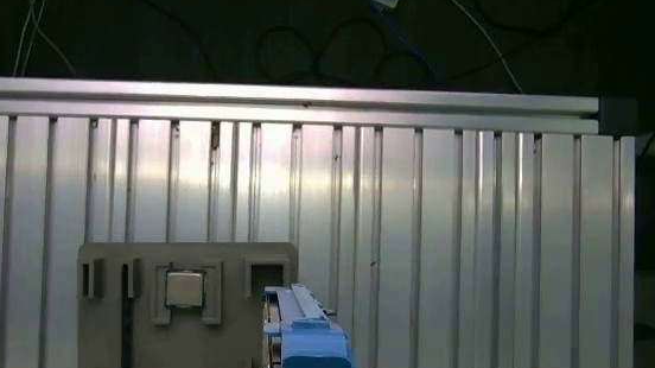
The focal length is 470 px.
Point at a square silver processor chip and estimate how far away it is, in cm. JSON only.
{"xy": [184, 291], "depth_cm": 43.4}
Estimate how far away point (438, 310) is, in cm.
45.6
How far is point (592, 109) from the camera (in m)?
0.46
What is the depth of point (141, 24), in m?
1.30
